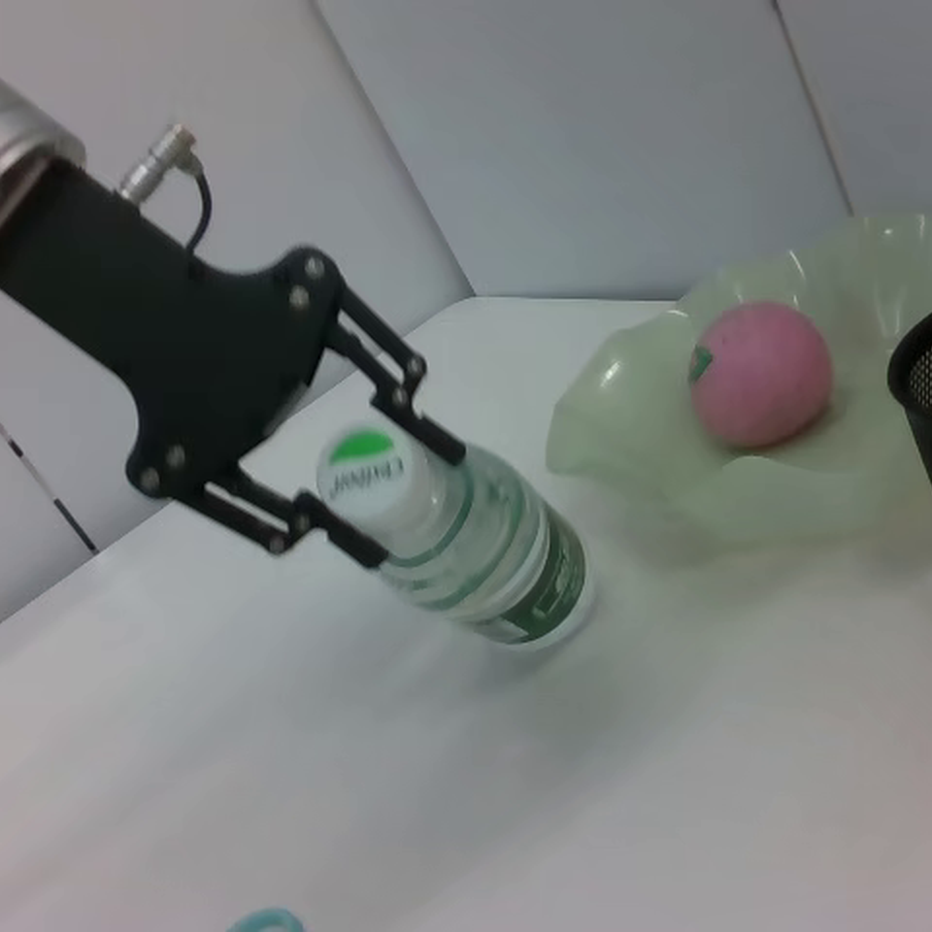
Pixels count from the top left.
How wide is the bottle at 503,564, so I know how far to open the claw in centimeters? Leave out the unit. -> 6.5
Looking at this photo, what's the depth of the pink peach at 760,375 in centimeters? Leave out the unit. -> 51.2
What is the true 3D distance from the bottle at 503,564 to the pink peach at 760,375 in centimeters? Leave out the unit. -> 15.3
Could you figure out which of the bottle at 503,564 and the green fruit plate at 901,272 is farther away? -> green fruit plate
